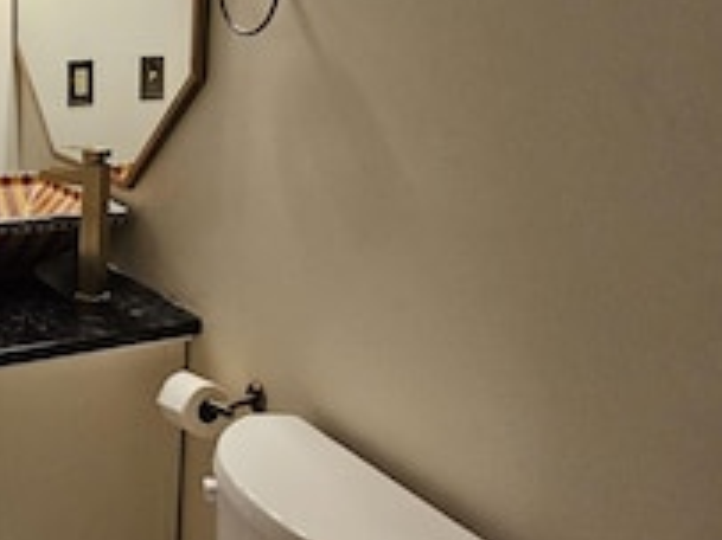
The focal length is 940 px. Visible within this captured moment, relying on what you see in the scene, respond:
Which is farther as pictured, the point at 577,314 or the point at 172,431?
the point at 172,431

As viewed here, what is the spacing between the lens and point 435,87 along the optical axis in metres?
1.25

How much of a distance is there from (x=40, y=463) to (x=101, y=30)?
2.98 feet

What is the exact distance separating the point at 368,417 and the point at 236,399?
0.33m

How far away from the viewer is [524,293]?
1.19 metres

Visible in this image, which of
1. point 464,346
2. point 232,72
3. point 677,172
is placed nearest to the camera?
point 677,172

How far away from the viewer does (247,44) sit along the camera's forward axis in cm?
157

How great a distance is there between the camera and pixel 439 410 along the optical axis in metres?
1.33

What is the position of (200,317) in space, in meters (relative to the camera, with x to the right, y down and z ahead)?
(-0.31, 0.09, 1.80)

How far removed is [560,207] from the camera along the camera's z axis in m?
1.13

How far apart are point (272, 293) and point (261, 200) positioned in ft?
0.51

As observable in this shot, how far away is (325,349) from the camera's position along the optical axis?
150cm

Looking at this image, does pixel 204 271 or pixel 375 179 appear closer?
pixel 375 179

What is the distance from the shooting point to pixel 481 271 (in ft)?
4.05

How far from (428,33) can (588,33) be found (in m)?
0.24

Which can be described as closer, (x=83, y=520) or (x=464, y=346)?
(x=464, y=346)

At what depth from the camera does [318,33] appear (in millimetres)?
1422

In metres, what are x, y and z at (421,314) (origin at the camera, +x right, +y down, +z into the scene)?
(0.07, 0.05, 1.33)

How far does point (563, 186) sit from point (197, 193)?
818 mm

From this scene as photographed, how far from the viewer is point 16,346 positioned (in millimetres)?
1590

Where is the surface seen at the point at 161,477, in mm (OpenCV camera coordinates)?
(-399, 408, 1865)

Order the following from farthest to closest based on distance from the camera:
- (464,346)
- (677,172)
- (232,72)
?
(232,72) → (464,346) → (677,172)

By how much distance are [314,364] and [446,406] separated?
0.91 feet
